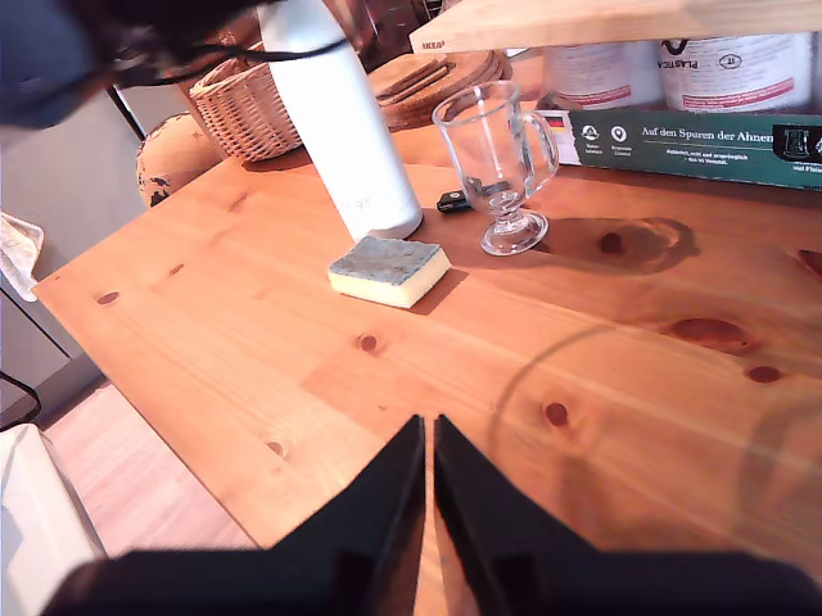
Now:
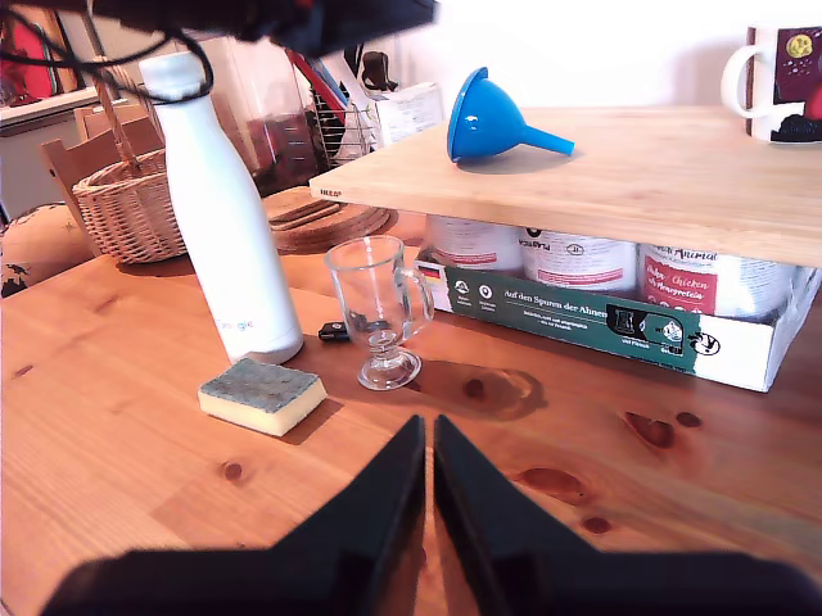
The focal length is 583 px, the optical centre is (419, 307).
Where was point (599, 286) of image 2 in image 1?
[762, 105]
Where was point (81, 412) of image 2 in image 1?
[229, 300]
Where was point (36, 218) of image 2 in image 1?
[167, 131]
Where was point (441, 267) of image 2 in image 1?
[564, 113]
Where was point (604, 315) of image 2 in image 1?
[769, 139]
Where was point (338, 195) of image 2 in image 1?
[442, 46]
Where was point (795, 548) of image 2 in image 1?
out of view
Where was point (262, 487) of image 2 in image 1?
[397, 355]
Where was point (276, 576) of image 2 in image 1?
on the gripper
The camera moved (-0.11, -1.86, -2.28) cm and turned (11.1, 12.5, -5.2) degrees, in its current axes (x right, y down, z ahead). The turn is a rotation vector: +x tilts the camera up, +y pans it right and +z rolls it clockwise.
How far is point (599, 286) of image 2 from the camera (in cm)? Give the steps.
In image 1: (762, 105)
Lens distortion: small
Without the rotation = (762, 105) rotated by (-11.1, -12.5, 5.2) degrees = (608, 260)
Shift in y = 260 − 286 = -26 px
Pixels from centre = 260 − 307 = -47 px
Depth = (focal length × move down − pixels from centre × move ahead) ÷ shift = (583 × (-1.86) − (-47) × (-2.28)) ÷ (-26) = (-1084.38 − 107.16) ÷ (-26) = -1191.54 ÷ (-26) = 45.8 cm
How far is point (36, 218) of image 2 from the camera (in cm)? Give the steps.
In image 1: (167, 131)
Lens distortion: small
Without the rotation = (167, 131) rotated by (-11.1, -12.5, 5.2) degrees = (28, 205)
Shift in y = 205 − 218 = -13 px
Pixels from centre = 205 − 307 = -102 px
Depth = (focal length × move down − pixels from centre × move ahead) ÷ shift = (583 × (-1.86) − (-102) × (-2.28)) ÷ (-13) = (-1084.38 − 232.56) ÷ (-13) = -1316.94 ÷ (-13) = 101.3 cm
